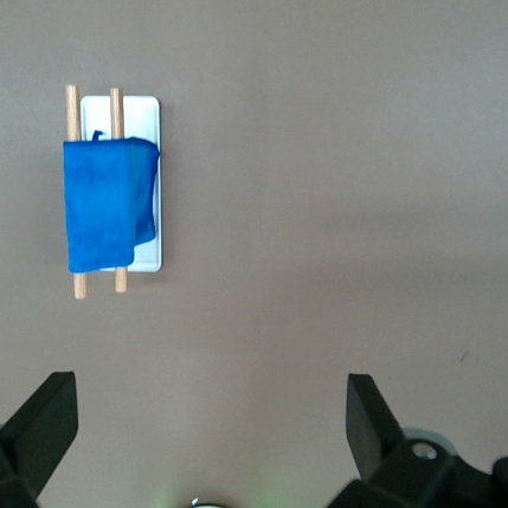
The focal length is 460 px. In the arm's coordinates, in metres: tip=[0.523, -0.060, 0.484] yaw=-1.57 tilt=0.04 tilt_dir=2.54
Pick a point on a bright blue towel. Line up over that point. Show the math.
Bright blue towel: pixel (109, 175)
Spot straight below the gripper: (240, 232)
Offset right in the image: about -0.146 m
Offset up in the image: about 0.082 m
Image right, in the arm's axes = (cos(yaw), sin(yaw)) = (cos(-1.57), sin(-1.57)) = (0.001, -1.000)
Image up, in the arm's axes = (-sin(yaw), cos(yaw)) = (1.000, 0.001)
Move = offset right * image right + offset up * image up = -0.146 * (0.001, -1.000) + 0.082 * (1.000, 0.001) = (0.082, 0.146) m
New position = tip + move = (0.523, -0.060) + (0.082, 0.146) = (0.605, 0.086) m
Length of the move = sqrt(0.082^2 + 0.146^2) = 0.167 m
Lined up before moving (within 0.02 m)? 0.167 >= 0.02, so no
